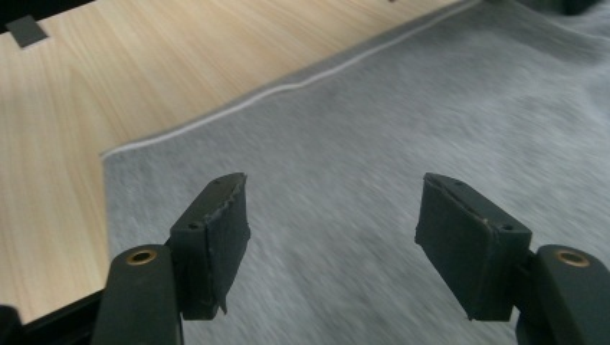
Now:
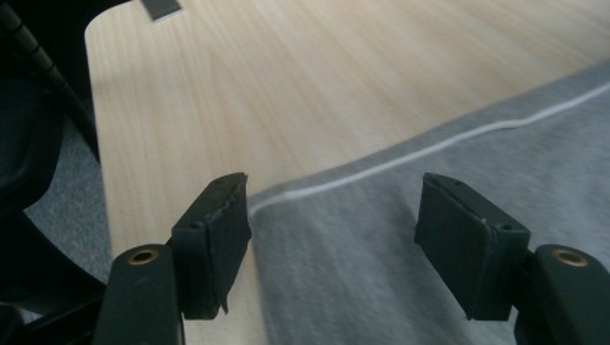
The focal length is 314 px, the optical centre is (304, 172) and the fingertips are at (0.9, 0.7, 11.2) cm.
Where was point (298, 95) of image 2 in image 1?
[137, 92]
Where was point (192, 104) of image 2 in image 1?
[52, 108]
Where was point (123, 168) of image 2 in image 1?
out of view
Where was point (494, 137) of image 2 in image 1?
[277, 97]
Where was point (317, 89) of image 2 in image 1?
[151, 87]
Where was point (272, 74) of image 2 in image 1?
[119, 79]
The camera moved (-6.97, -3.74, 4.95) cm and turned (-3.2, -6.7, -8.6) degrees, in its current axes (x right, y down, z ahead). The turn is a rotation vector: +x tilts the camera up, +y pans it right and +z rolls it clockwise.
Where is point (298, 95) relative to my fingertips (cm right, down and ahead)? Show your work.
Match in image 1: (137, 92)
Lens distortion: small
Without the rotation = (137, 92) rotated by (3.2, 6.7, 8.6) degrees = (193, 57)
Parallax in x = 193 - 298 = -105 px
Pixels from centre = 193 - 304 = -111 px
Depth = (focal length * move right - pixels from centre * move ahead) / parallax = (314 * (-6.97) - (-111) * 4.95) / (-105) = (-2188.58 - (-549.45)) / (-105) = -1639.13 / (-105) = 15.6 cm
Right of the camera = (x - centre x) * depth / focal length = (298 - 304) * 15.6 / 314 = -0.3 cm
Down from the camera = (y - centre y) * depth / focal length = (95 - 172) * 15.6 / 314 = -3.8 cm
Offset = (right, down, depth) - fingertips = (-0.3, -3.8, 15.6) - (0.9, 0.7, 11.2) = (-1.2, -4.5, 4.4) cm
Between the fingers? no
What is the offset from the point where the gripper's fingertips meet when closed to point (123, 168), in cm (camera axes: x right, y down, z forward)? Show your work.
Match in image 1: out of view, so can't triangulate
Depth by eye: about 14.0 cm
Right of the camera: about -8.2 cm
Down from the camera: about -0.1 cm
Offset = (right, down, depth) - fingertips = (-8.2, -0.1, 14.0) - (0.9, 0.7, 11.2) = (-9.1, -0.8, 2.8) cm
Between the fingers? no
